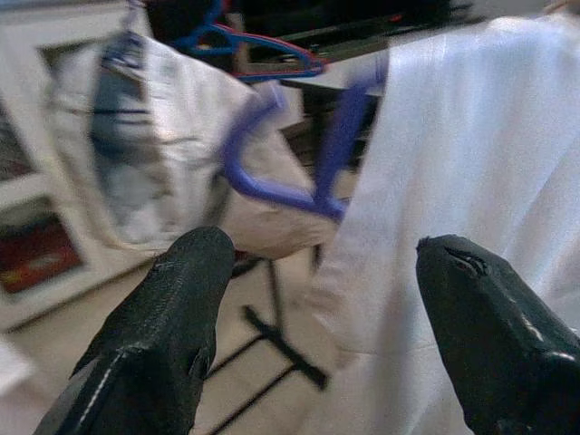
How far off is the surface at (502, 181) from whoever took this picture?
about 11.6 centimetres

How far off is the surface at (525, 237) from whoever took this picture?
about 11.9 centimetres

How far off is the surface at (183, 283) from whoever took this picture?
about 7.1 centimetres

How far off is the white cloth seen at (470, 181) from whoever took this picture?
about 11.5 centimetres

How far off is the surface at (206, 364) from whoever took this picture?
about 7.5 centimetres

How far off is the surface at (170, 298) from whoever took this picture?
about 6.7 centimetres

